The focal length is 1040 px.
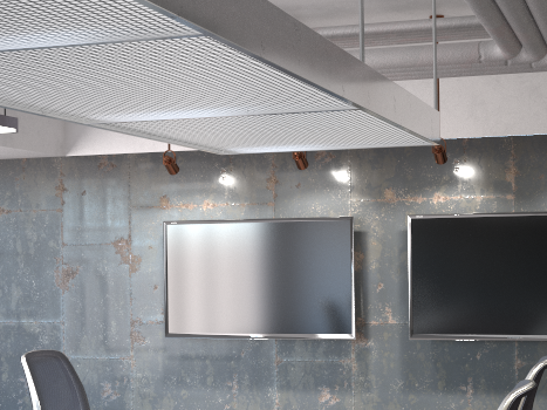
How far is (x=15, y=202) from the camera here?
9235mm

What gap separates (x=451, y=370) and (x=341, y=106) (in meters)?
3.95

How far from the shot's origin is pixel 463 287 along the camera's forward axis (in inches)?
305

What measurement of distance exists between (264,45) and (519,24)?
7.35 ft

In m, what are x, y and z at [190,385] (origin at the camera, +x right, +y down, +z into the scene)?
(-0.68, 1.49, 8.61)

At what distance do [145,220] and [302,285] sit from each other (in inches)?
59.9

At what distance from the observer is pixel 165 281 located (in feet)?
28.1

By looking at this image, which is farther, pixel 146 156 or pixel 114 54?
pixel 146 156

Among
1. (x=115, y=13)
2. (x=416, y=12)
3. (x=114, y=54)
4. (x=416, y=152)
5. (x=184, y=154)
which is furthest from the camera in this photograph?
(x=184, y=154)

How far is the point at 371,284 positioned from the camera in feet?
26.6

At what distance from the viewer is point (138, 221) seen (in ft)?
29.0

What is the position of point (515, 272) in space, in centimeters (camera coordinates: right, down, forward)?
(180, 50, 761)

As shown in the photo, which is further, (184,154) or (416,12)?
(184,154)

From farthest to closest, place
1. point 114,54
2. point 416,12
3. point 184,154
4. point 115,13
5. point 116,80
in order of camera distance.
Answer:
1. point 184,154
2. point 416,12
3. point 116,80
4. point 114,54
5. point 115,13

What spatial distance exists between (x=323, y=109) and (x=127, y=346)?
4.83 meters

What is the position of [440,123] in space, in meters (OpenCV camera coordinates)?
(1.29, -0.63, 7.97)

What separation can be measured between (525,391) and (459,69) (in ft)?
10.0

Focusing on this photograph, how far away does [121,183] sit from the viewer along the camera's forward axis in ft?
29.2

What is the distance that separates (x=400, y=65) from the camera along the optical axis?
629cm

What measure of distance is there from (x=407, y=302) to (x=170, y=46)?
5156mm

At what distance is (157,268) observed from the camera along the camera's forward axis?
8751 millimetres

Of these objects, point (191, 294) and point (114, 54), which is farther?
point (191, 294)

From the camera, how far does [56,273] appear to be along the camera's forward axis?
908cm
